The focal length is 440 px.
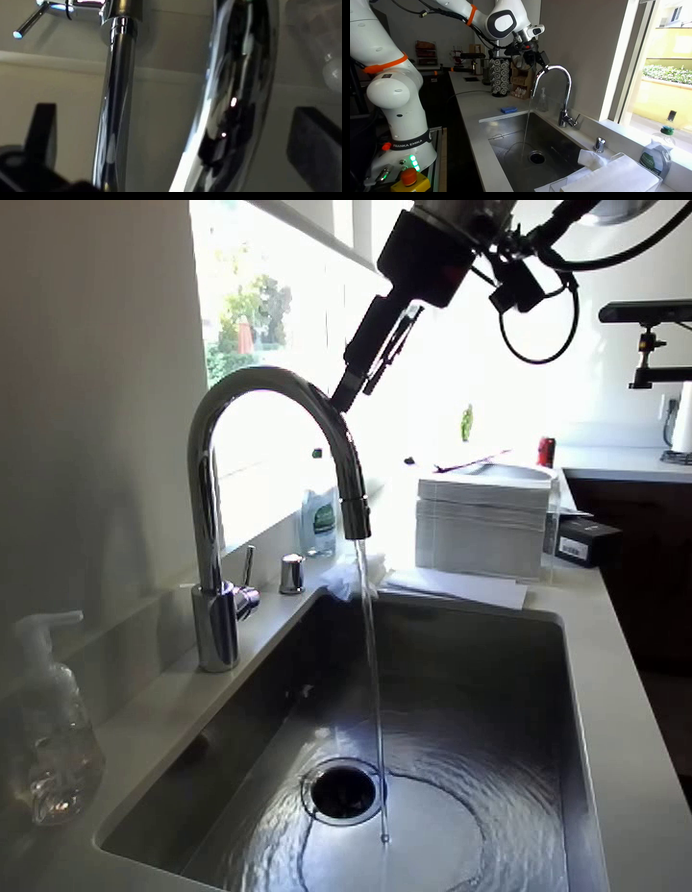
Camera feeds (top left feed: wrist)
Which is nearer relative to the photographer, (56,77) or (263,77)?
(263,77)

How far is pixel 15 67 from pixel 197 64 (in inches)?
8.67

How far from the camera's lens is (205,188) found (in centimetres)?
18.3

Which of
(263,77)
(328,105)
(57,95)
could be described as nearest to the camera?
(263,77)

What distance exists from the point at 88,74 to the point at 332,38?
275mm

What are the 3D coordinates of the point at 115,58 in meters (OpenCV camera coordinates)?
(-0.054, -0.037, 0.422)

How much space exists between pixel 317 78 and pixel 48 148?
1.595 ft

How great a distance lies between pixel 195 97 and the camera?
537 millimetres

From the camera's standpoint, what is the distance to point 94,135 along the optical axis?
0.48 meters

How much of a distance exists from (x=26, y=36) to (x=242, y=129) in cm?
39.0

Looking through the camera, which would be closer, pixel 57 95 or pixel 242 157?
pixel 242 157

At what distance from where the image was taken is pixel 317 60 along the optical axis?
1.697 feet

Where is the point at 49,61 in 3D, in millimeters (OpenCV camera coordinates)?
(-143, -41, 498)

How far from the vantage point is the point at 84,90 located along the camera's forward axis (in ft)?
1.67

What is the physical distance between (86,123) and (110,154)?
0.14 meters

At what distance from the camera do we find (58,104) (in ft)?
1.60

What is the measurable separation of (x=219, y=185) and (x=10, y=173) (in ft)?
0.32

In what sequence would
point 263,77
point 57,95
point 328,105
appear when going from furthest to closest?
1. point 328,105
2. point 57,95
3. point 263,77

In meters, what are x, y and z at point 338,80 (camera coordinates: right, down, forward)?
(0.169, -0.017, 0.488)

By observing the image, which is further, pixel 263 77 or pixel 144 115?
pixel 144 115

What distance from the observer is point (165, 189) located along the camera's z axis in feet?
1.50

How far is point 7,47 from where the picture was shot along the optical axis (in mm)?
488

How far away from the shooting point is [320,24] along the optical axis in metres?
0.54
